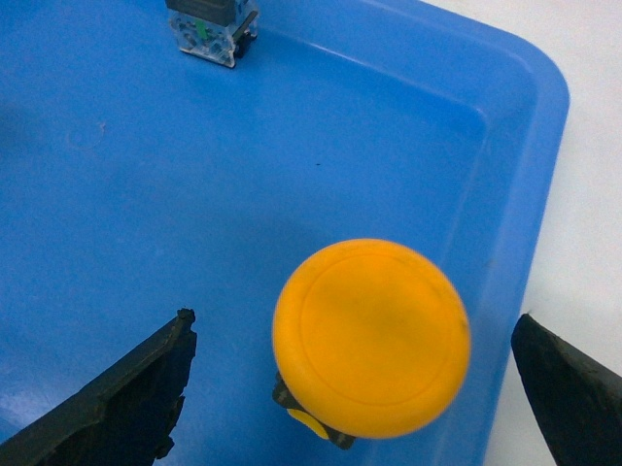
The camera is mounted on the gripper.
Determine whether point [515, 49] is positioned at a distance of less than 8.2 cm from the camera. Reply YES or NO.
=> NO
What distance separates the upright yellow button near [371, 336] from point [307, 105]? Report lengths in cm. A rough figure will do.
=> 15
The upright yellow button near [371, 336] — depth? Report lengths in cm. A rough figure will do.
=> 7
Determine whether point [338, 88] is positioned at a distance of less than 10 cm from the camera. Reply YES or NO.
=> NO
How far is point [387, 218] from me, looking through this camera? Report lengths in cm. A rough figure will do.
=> 17
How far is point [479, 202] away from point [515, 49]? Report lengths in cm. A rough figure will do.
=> 8
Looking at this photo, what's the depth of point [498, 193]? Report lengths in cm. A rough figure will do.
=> 15
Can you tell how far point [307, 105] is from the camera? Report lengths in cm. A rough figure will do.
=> 19
